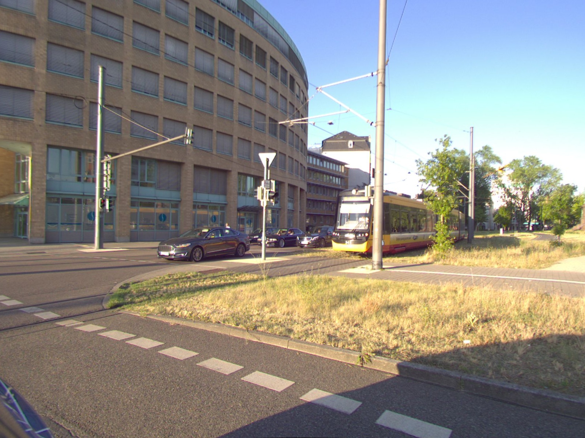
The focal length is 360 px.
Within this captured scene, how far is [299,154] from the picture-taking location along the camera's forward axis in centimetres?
5278

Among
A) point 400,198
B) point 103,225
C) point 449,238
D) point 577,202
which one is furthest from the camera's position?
point 577,202

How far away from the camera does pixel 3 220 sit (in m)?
33.4

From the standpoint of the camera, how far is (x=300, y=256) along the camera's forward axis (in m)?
18.2

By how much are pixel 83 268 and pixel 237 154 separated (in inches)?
1063

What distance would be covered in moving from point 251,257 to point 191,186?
18.2 meters

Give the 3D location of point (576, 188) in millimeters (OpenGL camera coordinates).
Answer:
(20460, 2156, -25763)

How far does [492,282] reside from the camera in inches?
348

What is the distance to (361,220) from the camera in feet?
59.1

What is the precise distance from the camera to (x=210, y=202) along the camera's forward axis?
1406 inches

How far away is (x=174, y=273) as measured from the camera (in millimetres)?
10506

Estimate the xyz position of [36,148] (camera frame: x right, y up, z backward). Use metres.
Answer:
(-17.52, 4.73, -25.41)

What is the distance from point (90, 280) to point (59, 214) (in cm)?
2126

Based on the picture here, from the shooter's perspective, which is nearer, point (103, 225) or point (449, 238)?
point (449, 238)

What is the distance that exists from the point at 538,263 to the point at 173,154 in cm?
2765

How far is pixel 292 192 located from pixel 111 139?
90.2ft

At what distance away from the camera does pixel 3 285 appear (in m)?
8.33

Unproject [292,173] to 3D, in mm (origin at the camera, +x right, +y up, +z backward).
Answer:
(57, 6051, -49687)

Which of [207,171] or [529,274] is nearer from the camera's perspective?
[529,274]

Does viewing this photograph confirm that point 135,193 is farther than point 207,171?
No

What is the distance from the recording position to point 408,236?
20810 millimetres

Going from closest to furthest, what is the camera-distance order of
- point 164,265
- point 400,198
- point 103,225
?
point 164,265
point 400,198
point 103,225

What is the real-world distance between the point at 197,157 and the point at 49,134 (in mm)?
11343
